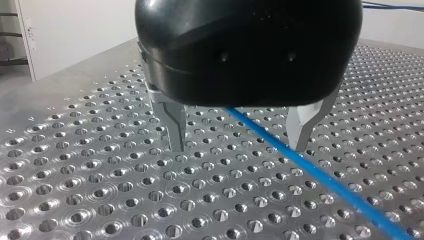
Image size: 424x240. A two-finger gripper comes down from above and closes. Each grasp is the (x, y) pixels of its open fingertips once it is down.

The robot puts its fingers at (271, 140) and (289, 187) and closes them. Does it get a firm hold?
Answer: Yes

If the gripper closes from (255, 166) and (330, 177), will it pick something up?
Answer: No

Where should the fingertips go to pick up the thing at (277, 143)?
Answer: [[270, 147], [280, 175]]

